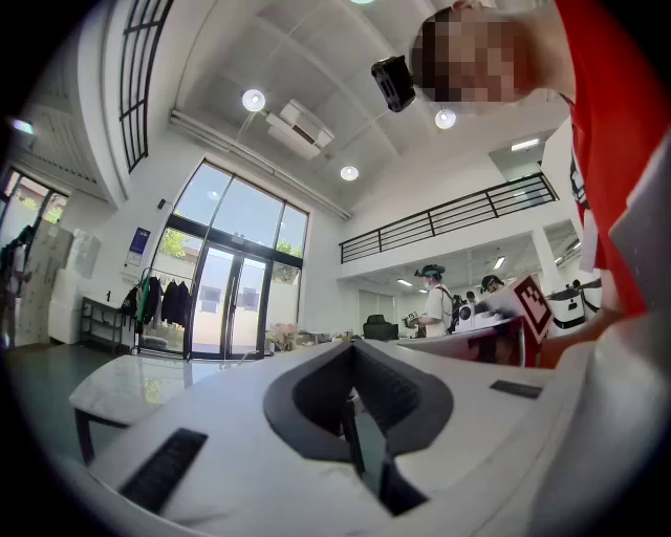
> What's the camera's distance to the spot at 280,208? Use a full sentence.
The camera's distance to the spot at 280,208 comes out to 15.2ft.
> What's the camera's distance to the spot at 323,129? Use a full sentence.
The camera's distance to the spot at 323,129 comes out to 10.4ft.
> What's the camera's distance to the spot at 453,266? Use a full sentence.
The camera's distance to the spot at 453,266 comes out to 13.6ft.
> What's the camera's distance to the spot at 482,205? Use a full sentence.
The camera's distance to the spot at 482,205 comes out to 9.6ft.
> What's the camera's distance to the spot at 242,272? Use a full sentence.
The camera's distance to the spot at 242,272 comes out to 11.4ft.
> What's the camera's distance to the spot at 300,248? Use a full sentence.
The camera's distance to the spot at 300,248 comes out to 15.9ft.
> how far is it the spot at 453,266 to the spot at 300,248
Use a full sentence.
In the real scene, the spot at 453,266 and the spot at 300,248 are separated by 15.5ft, point to point.
